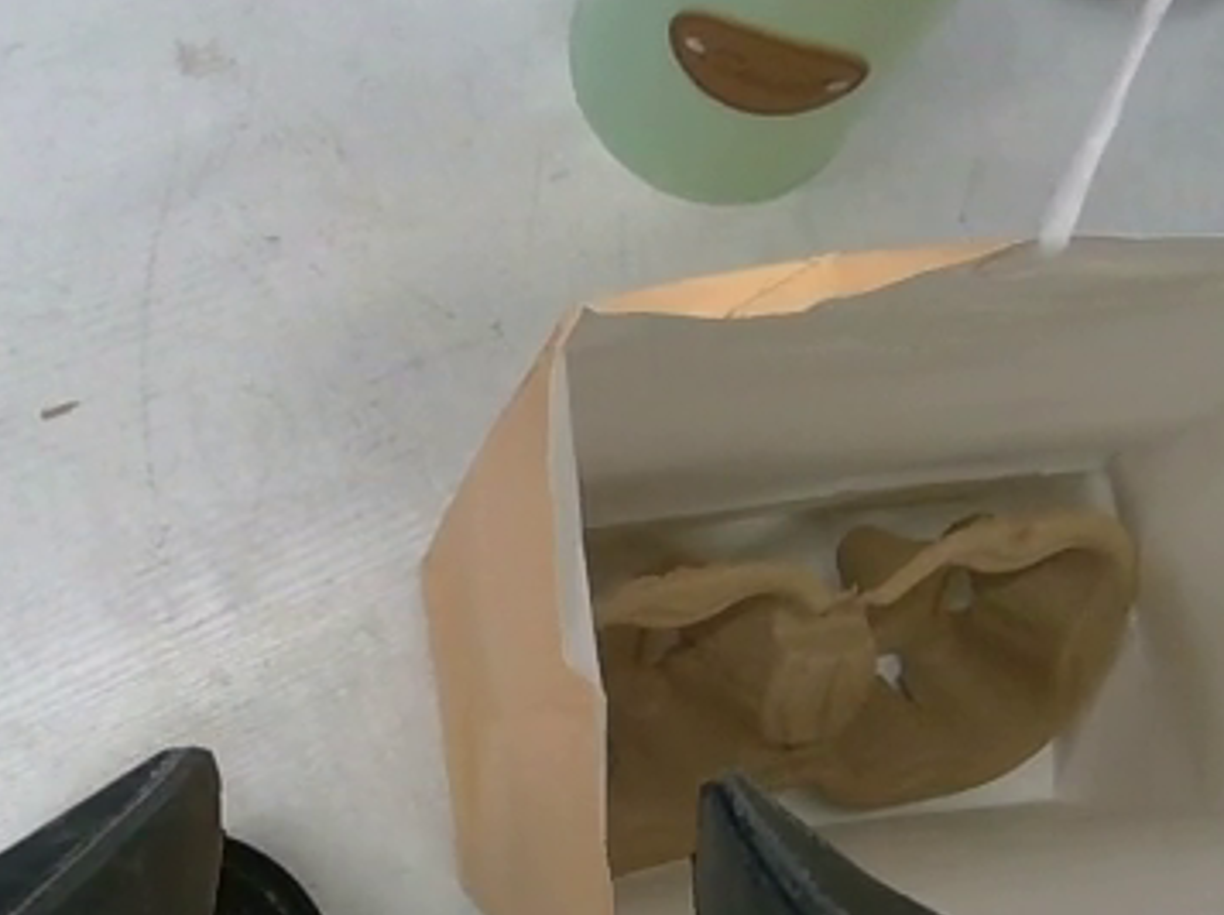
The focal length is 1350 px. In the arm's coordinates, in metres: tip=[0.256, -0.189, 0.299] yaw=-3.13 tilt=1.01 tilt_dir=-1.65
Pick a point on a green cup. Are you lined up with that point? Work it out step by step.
Green cup: pixel (745, 18)
Going straight down, the gripper lands at: (366, 795)
Offset right in the picture: about 0.096 m
Offset up in the picture: about 0.211 m
Picture right, in the arm's axes = (cos(yaw), sin(yaw)) = (cos(-3.13), sin(-3.13)) = (-1.000, -0.012)
Picture up, in the arm's axes = (-sin(yaw), cos(yaw)) = (0.012, -1.000)
Move = offset right * picture right + offset up * picture up = 0.096 * (-1.000, -0.012) + 0.211 * (0.012, -1.000) = (-0.093, -0.212) m
Target = tip + move = (0.256, -0.189) + (-0.093, -0.212) = (0.163, -0.401) m
Length of the move = sqrt((-0.093)^2 + (-0.212)^2) = 0.232 m
Lined up (within 0.02 m)? 0.232 >= 0.02, so no
